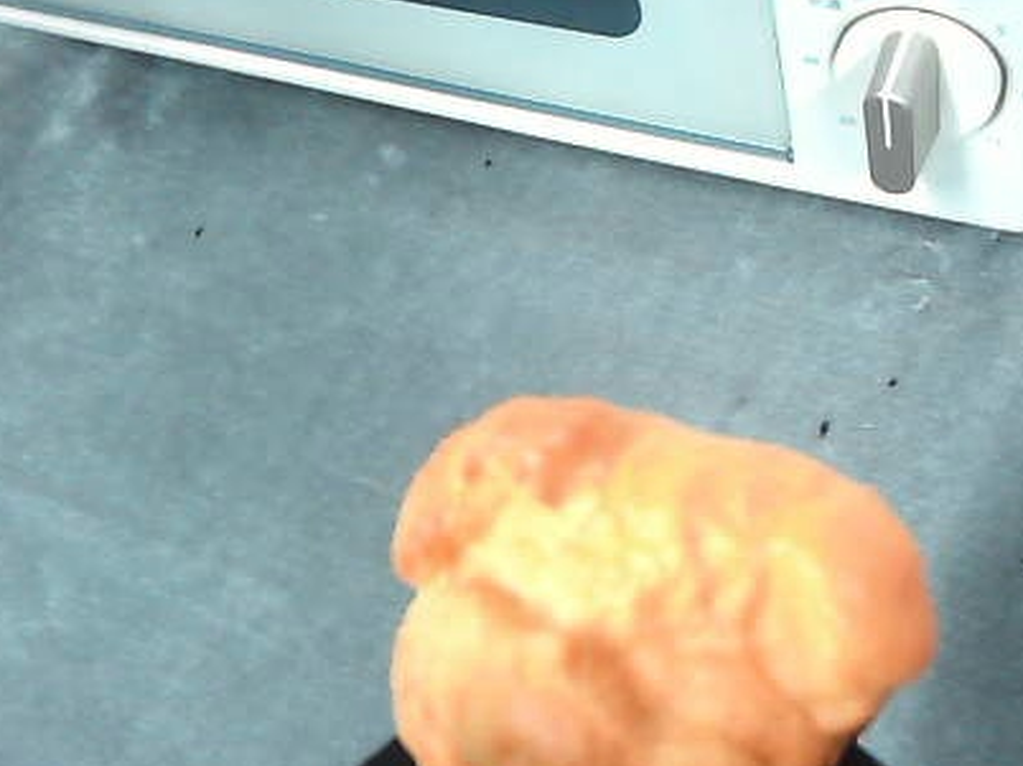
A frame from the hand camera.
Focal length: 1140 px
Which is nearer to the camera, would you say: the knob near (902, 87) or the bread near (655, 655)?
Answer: That's the bread.
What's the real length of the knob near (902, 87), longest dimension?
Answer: Best guess, 3.3 cm.
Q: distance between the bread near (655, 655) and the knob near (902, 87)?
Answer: approx 16.1 cm
